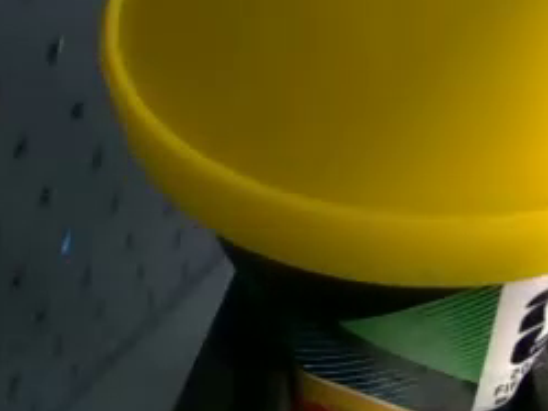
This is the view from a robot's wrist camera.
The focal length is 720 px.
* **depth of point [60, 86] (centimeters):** 27
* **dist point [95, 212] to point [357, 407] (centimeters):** 25
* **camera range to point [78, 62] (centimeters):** 28
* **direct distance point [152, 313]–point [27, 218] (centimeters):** 10
